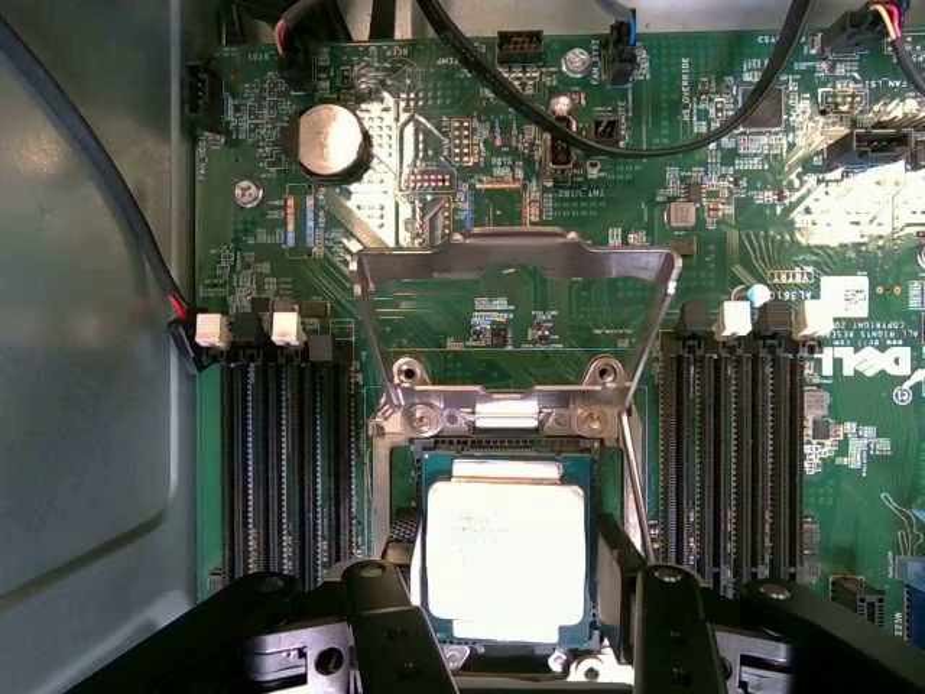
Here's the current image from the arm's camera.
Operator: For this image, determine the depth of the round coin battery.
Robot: 16.0 centimeters
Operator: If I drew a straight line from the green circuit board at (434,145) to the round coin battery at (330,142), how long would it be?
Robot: 2.9 centimeters
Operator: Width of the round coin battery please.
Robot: 2.5 centimeters
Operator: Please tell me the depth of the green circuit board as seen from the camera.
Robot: 16.4 centimeters
